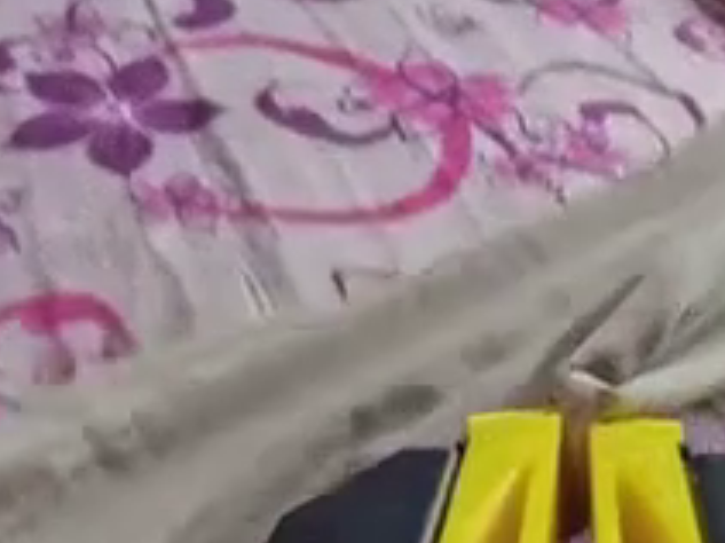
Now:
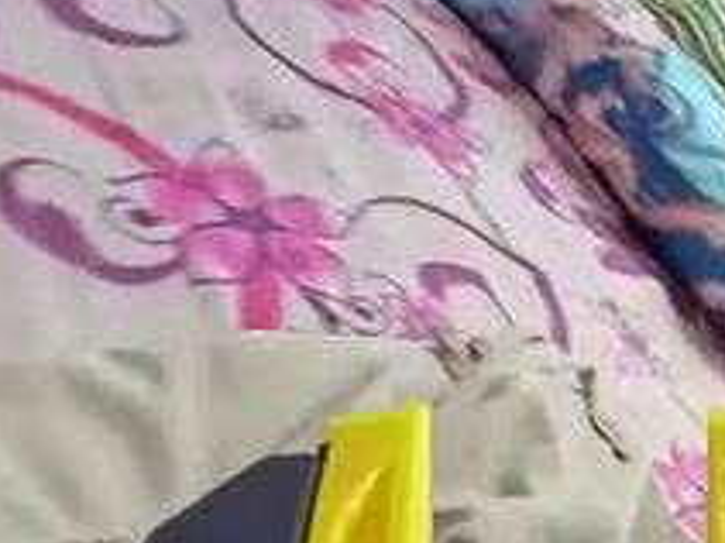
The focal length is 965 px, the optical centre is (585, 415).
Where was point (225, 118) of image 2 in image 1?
[417, 32]
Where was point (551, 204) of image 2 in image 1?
[702, 49]
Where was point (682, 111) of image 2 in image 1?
out of view
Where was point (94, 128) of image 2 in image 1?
[320, 57]
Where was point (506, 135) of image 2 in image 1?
[660, 6]
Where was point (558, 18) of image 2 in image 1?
out of view
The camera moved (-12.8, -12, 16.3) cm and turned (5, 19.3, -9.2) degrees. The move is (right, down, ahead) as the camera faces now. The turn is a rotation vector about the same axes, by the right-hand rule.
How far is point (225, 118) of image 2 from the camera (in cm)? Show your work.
Same point in image 1: (417, 32)
Lens distortion: too large to triangulate
Depth ≈ 61.9 cm
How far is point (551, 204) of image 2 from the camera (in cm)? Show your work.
Same point in image 1: (702, 49)
Lens distortion: too large to triangulate
Depth ≈ 84.6 cm
